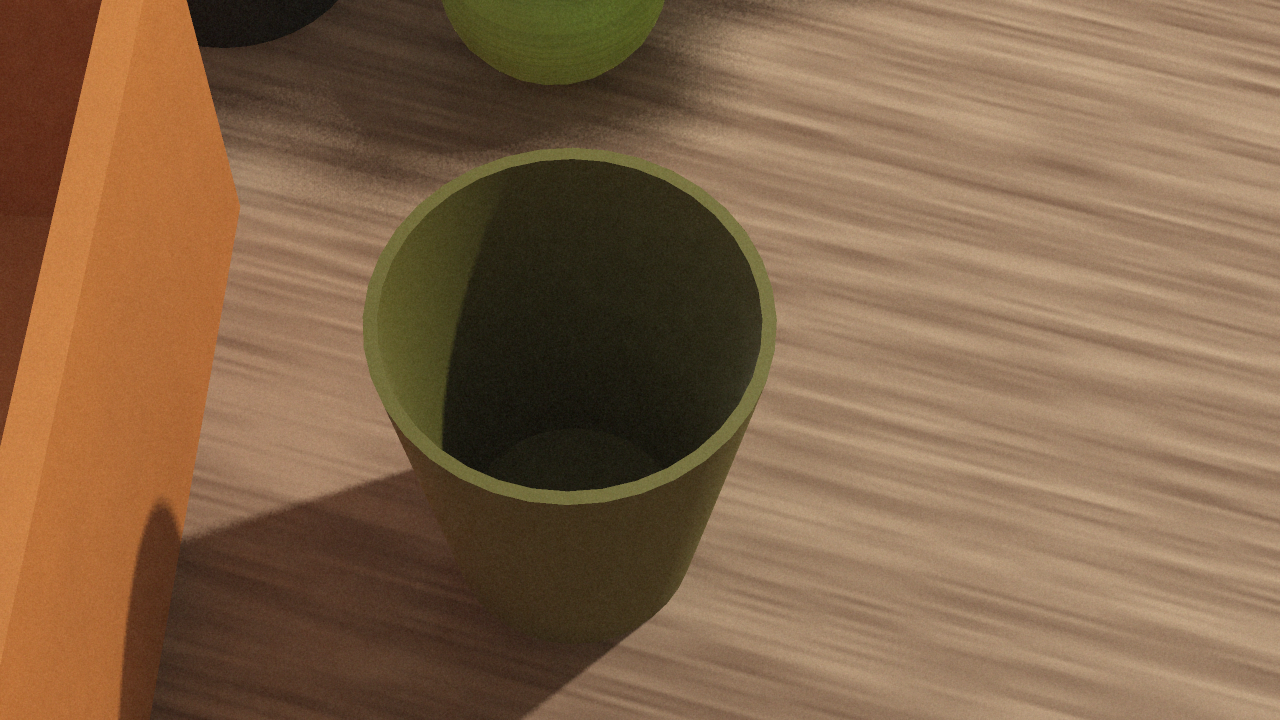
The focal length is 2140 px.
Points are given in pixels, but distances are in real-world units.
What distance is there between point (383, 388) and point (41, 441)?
0.224 feet

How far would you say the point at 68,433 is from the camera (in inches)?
16.82

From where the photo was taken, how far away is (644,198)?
0.471m

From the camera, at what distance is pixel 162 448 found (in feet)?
1.669

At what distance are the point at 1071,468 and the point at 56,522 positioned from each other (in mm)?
259

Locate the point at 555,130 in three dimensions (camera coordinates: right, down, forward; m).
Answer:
(-0.024, -0.064, 0.598)

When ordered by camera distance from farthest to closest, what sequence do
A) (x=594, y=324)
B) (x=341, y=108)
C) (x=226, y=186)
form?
1. (x=341, y=108)
2. (x=226, y=186)
3. (x=594, y=324)

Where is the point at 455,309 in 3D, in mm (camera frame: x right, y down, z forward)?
(-42, -12, 488)

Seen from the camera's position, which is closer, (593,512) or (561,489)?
(593,512)

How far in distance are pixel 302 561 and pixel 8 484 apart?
13.2cm

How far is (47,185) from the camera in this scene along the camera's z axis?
56.4 centimetres

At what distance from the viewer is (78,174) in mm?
444

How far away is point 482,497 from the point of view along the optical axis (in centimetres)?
43.2

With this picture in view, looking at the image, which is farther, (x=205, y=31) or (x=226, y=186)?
(x=205, y=31)

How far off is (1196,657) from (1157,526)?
36mm

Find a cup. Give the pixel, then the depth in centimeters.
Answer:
(570, 378), 53.0 centimeters

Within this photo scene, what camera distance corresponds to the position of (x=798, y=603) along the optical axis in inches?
20.84

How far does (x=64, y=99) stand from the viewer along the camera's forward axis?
529 mm
